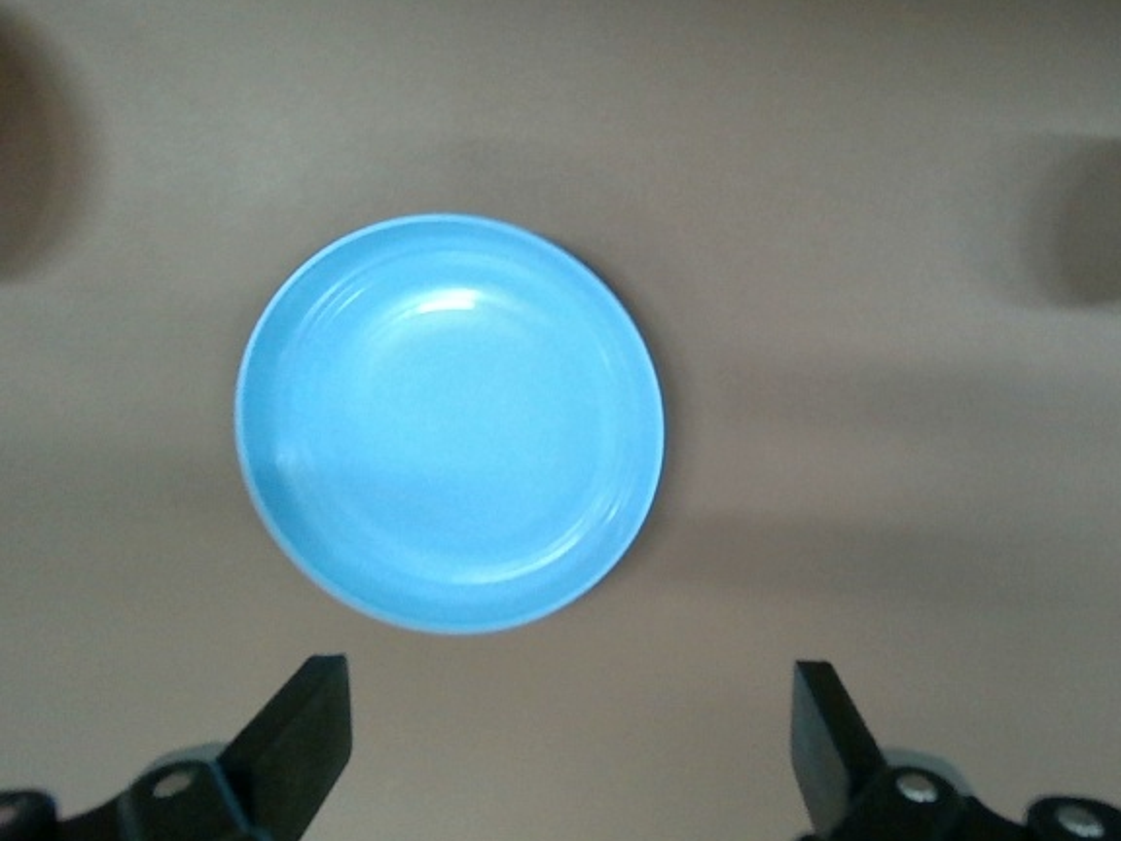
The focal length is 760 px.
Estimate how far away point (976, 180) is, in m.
0.351
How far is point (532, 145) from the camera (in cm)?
35.0
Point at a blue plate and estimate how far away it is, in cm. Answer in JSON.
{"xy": [452, 421], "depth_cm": 36.6}
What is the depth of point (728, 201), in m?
0.354
